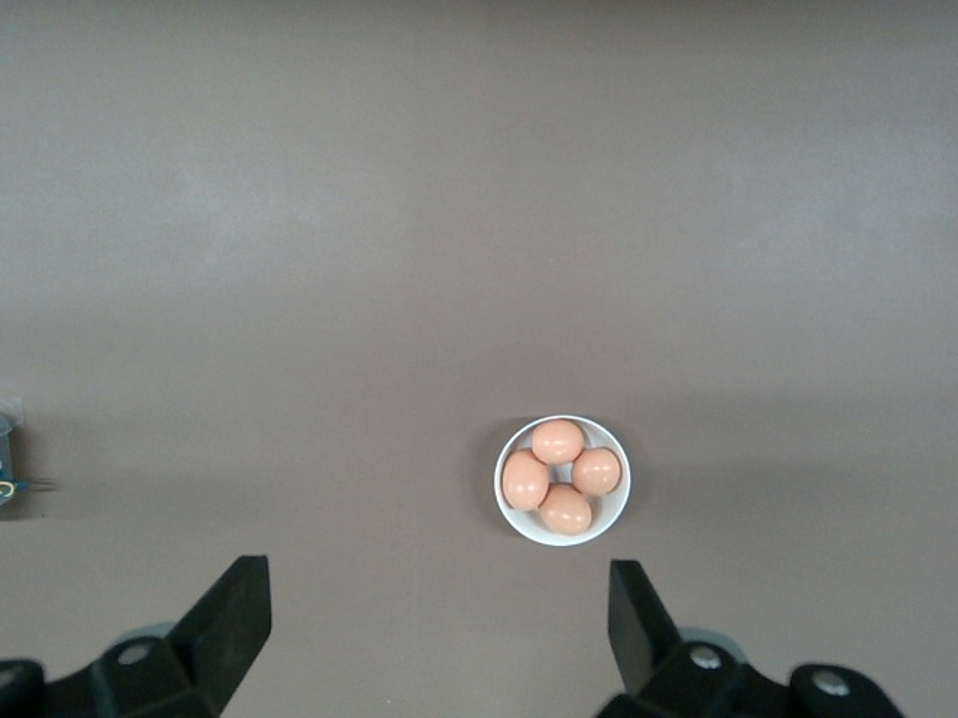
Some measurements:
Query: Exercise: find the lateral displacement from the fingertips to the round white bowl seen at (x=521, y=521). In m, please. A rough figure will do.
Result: 0.05 m right.
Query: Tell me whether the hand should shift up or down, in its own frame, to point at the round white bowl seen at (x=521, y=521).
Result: Down.
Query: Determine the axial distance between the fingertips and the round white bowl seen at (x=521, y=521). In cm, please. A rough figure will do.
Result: 34 cm.
